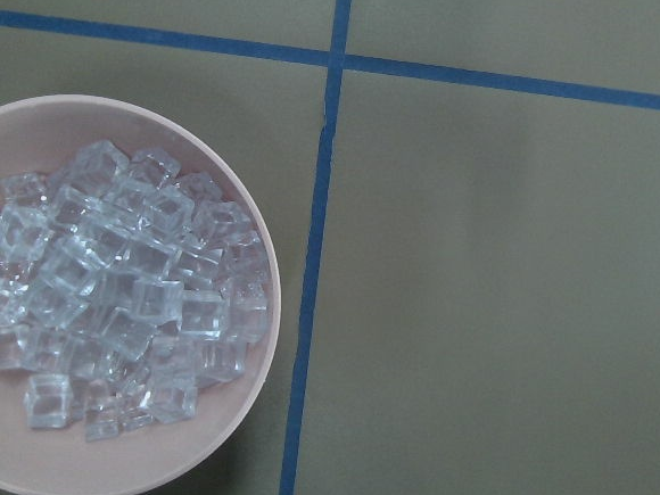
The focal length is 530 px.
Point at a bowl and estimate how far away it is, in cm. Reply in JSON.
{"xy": [49, 464], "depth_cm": 28.8}
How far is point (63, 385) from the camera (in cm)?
31.1
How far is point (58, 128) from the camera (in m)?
0.281
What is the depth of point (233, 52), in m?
0.354
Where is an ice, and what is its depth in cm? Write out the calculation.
Pixel: (49, 396)
Edges: (48, 374), (48, 427)
Apparent size = 427 - 374 = 53 px
Actual size ≈ 3.0 cm
Depth = focal length · actual size / apparent size = 530 · 3.0 / 53 = 30.0 cm
